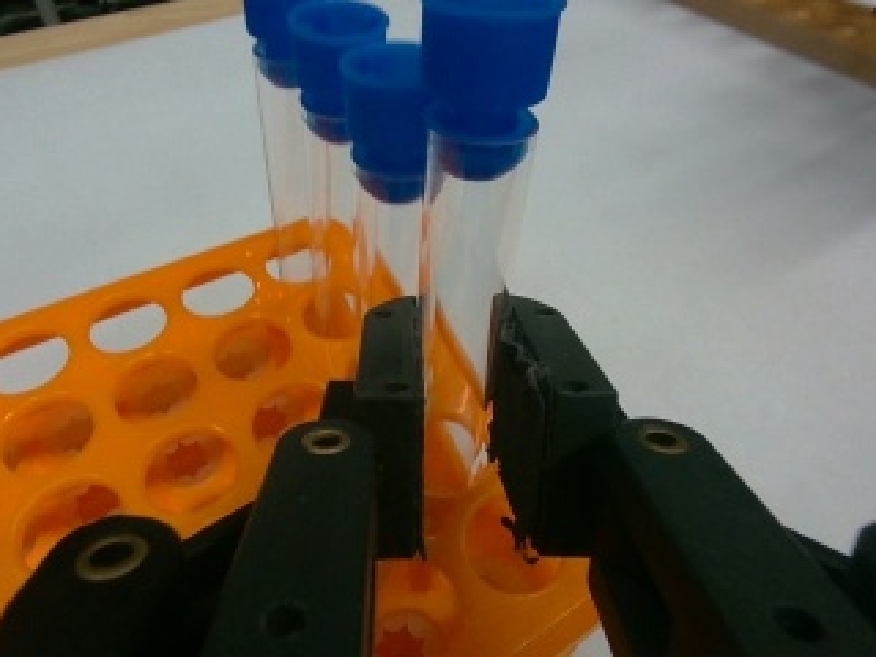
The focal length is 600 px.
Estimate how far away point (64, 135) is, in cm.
28.2
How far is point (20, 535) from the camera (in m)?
0.11
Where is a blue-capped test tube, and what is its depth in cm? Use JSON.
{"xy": [387, 97], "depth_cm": 6.9}
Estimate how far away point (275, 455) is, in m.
0.07
